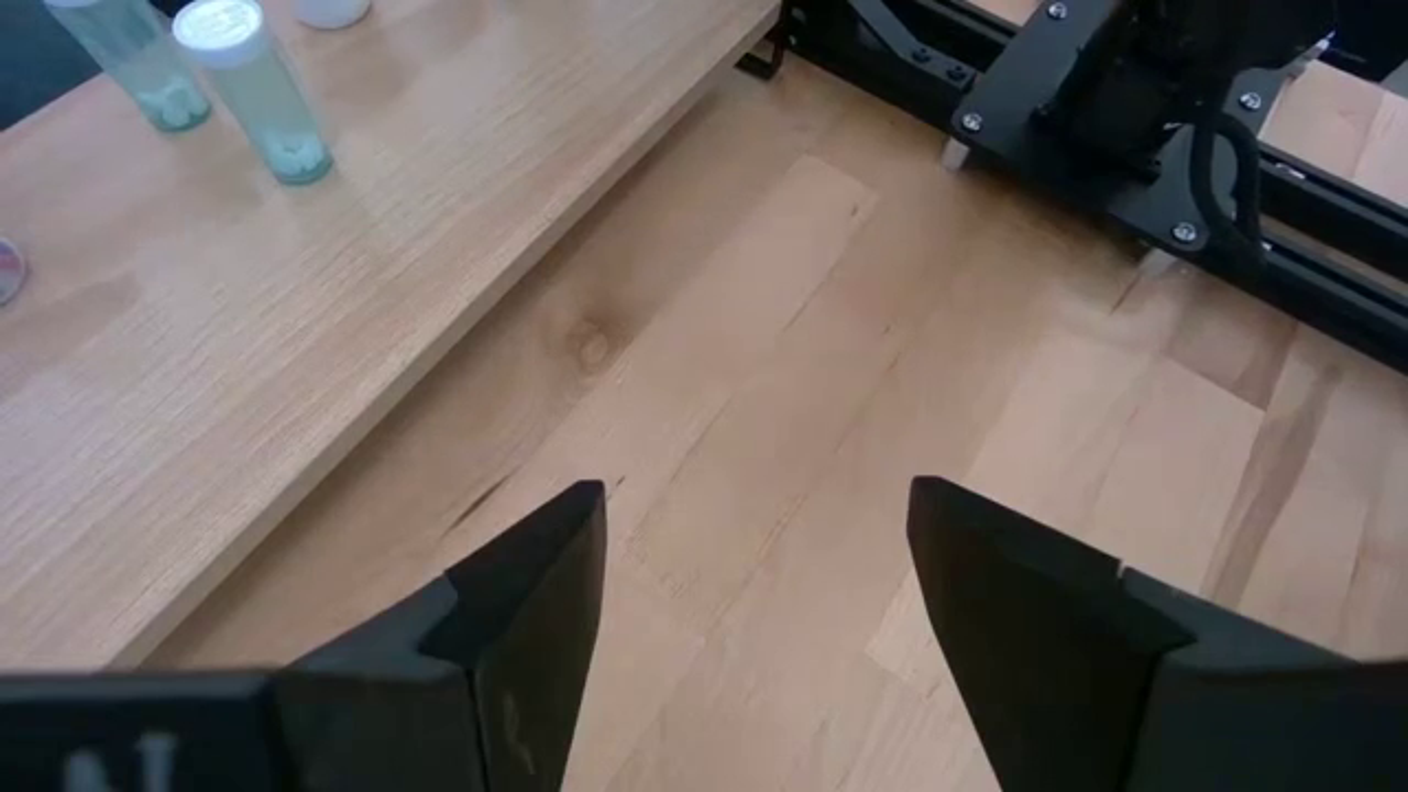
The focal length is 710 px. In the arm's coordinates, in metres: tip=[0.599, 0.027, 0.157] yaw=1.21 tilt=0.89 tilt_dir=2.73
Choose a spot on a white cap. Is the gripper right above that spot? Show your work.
White cap: at (236, 45)
Going straight down, the gripper lands at: (709, 671)
Offset right in the image ≈ -0.156 m
Offset up in the image ≈ 0.162 m
Image right, in the arm's axes = (cos(yaw), sin(yaw)) = (cos(1.21), sin(1.21)) = (0.353, 0.936)
Image up, in the arm's axes = (-sin(yaw), cos(yaw)) = (-0.936, 0.353)
Move = offset right · image right + offset up · image up = -0.156 · (0.353, 0.936) + 0.162 · (-0.936, 0.353) = (-0.207, -0.089) m
New position = tip + move = (0.599, 0.027) + (-0.207, -0.089) = (0.392, -0.062) m
Length of the move = √((-0.207)² + (-0.089)²) = 0.225 m
Lined up (within 0.02 m)? 0.225 ≥ 0.02, so no
